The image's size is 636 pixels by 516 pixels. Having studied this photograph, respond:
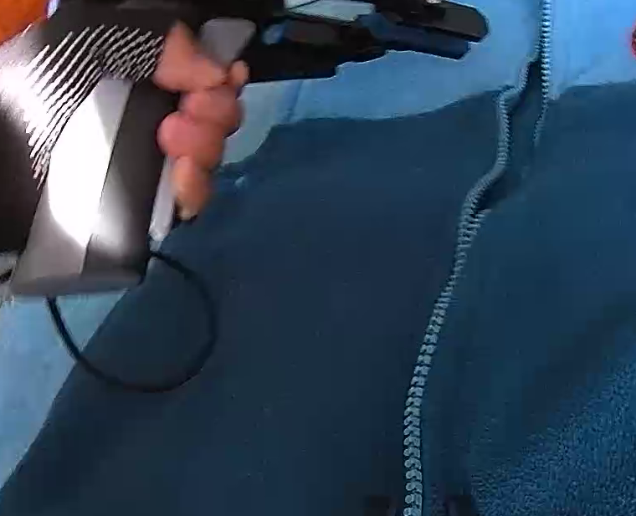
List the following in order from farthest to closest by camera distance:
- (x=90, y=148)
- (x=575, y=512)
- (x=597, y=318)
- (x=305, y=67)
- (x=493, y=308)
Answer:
(x=305, y=67), (x=90, y=148), (x=493, y=308), (x=597, y=318), (x=575, y=512)

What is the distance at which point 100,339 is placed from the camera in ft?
0.97

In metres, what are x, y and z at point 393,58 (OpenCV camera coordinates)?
(0.041, -0.119, 0.358)

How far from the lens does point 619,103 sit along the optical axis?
0.24 meters

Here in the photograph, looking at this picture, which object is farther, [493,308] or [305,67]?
[305,67]

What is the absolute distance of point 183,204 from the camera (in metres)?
0.23

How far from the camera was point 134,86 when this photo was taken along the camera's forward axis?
22.0 centimetres

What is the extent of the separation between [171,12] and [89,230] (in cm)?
9.0

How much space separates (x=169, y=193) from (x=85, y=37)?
6.9 centimetres

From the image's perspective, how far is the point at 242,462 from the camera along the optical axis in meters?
0.20

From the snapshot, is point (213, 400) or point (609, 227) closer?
point (609, 227)

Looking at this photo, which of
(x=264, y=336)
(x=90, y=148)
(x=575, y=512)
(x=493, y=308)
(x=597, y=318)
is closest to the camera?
(x=575, y=512)

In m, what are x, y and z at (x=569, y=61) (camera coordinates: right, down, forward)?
(0.121, -0.103, 0.285)

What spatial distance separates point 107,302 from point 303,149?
157 mm

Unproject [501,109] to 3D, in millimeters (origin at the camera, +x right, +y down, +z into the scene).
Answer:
(83, -71, 276)

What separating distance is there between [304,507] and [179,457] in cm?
6.2

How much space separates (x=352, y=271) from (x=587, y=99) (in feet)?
0.45

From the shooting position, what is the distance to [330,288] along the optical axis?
239mm

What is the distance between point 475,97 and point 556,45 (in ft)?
0.17

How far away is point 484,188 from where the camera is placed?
23.8 centimetres

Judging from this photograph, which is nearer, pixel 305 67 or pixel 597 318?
pixel 597 318

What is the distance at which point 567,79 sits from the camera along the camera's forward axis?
0.28 m

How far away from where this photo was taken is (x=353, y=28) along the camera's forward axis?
0.27 m
